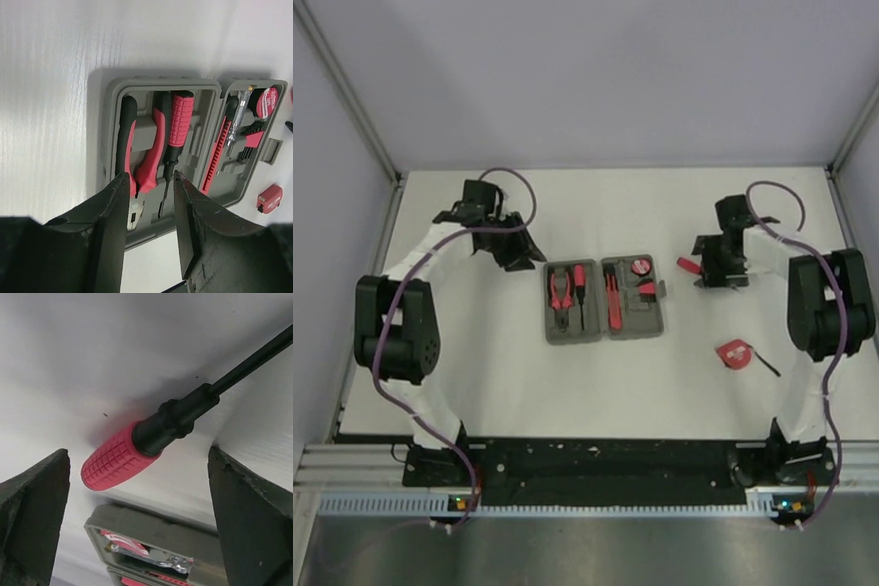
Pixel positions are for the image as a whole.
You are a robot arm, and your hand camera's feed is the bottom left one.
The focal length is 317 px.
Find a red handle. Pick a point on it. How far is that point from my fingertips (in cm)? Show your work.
Where the fingertips would meet: at (140, 453), depth ≈ 14.9 cm
Red handle: at (120, 455), depth ≈ 14.4 cm
Forward = object depth − fingertip depth = 14.4 − 14.9 = -0.5 cm
Right of the fingertips ≈ -0.9 cm
Down from the fingertips ≈ 0.0 cm
Distance = √(forward² + right² + down²) = √((-0.5)² + (-0.9)² + 0.0²) = 1.0 cm
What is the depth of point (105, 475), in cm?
15.8
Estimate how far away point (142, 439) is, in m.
0.13
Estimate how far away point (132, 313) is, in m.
0.10
